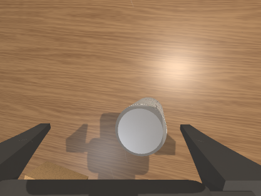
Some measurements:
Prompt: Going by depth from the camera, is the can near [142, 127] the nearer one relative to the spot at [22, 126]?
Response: Yes.

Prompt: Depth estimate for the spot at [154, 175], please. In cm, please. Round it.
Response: 29 centimetres.

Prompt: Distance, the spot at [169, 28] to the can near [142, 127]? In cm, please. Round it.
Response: 20 centimetres.

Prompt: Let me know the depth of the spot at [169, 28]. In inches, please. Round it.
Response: 11 inches.

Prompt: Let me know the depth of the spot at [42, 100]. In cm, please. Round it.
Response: 32 centimetres.

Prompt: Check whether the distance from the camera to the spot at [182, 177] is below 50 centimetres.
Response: Yes.

